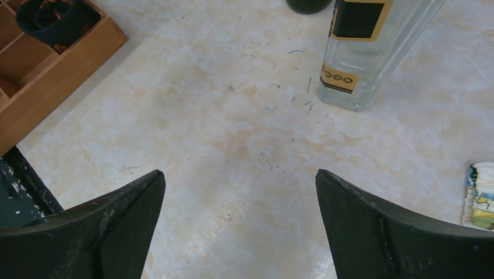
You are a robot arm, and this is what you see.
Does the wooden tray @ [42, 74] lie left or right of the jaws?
Left.
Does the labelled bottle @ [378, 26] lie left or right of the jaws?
Right.
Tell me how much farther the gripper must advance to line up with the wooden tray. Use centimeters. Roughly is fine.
Approx. 20 centimetres.
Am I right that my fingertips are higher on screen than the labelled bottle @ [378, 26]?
No.
